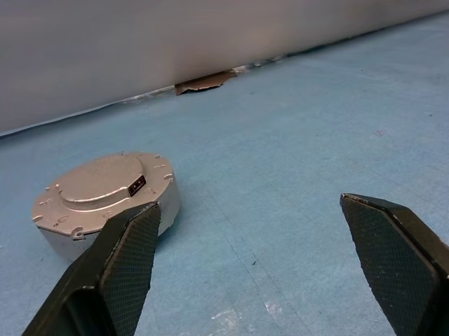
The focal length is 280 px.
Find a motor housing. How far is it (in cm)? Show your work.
Location: (165, 206)
Endpoints: (35, 225), (176, 182)
Size in pixels = √((176 - 35)² + (225 - 182)²) = 147 px
True size ≈ 9.0 cm
Depth = focal length × true size / size in pixels = 280 × 9.0 / 147 = 17.1 cm
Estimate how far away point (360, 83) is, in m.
0.393
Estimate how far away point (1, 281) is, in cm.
19.1
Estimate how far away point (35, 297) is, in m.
0.177
